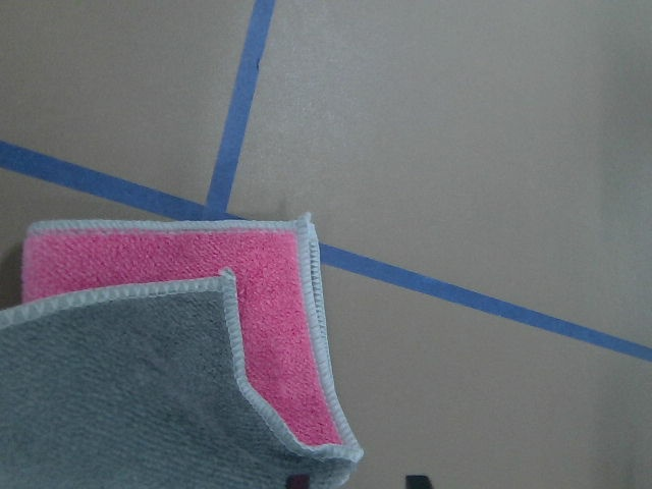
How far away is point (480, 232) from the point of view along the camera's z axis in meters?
0.292

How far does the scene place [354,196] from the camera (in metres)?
0.252

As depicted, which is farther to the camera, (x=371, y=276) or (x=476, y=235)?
(x=476, y=235)

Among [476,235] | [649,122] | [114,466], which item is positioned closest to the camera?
[114,466]

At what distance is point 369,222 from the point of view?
25.5 centimetres

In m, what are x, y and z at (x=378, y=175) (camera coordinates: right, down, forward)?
(0.029, -0.039, 0.261)

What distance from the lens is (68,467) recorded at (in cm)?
16.5

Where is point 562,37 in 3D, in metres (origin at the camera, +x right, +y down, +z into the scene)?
(0.178, -0.157, 0.353)

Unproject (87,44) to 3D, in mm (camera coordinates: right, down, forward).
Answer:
(-102, -86, 200)

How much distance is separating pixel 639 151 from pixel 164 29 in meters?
0.368

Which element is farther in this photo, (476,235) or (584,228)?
(584,228)

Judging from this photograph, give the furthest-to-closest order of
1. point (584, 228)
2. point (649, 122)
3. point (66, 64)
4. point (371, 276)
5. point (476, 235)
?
point (649, 122) → point (584, 228) → point (476, 235) → point (371, 276) → point (66, 64)

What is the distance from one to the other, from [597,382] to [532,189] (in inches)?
5.55

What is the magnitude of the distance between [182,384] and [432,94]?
21.6 cm

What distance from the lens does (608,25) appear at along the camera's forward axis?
382mm

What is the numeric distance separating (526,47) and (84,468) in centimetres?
35.6

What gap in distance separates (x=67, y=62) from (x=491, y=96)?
246 millimetres

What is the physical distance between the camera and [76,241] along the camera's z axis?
0.598 feet

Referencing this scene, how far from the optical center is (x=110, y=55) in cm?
20.4

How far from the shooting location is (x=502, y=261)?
0.297 metres

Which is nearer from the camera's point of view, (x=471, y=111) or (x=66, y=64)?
(x=66, y=64)

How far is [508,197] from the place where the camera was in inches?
12.07

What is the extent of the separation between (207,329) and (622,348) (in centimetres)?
30.8
